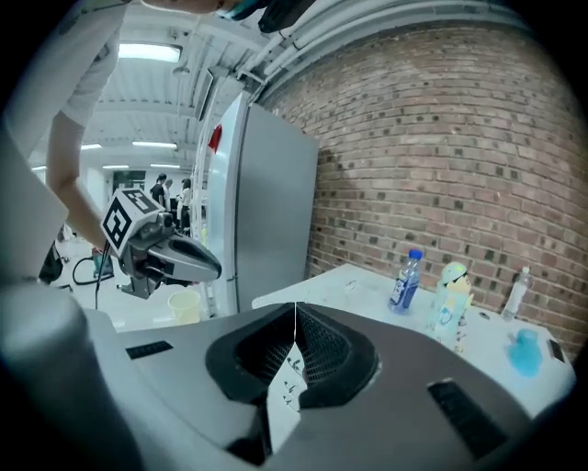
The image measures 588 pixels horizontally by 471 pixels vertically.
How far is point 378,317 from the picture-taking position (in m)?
0.34

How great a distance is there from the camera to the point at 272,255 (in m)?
0.74

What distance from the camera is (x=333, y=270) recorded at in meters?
0.67

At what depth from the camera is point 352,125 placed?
679 millimetres

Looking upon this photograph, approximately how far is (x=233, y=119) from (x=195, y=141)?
4176 mm

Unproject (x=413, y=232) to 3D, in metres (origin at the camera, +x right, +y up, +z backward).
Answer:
(0.542, 0.012, -0.520)

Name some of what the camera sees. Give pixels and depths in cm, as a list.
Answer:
- desk [367,287]: 51.7 cm
- bottle [404,280]: 33.3 cm

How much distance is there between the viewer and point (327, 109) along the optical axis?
78.4 centimetres

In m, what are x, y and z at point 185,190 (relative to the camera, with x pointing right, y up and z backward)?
(-2.830, 1.142, -2.984)

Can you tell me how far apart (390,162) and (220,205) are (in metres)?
0.83

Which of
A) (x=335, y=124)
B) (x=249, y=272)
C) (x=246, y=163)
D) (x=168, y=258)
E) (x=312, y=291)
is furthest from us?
(x=335, y=124)

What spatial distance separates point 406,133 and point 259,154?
0.72 metres

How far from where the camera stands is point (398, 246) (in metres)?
0.58

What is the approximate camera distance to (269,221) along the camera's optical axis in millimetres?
678

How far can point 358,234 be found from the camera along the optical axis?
2.384ft

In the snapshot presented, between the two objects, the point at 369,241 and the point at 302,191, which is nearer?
the point at 369,241

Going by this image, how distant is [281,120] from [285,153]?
0.17 meters

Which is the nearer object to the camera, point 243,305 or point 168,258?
point 168,258
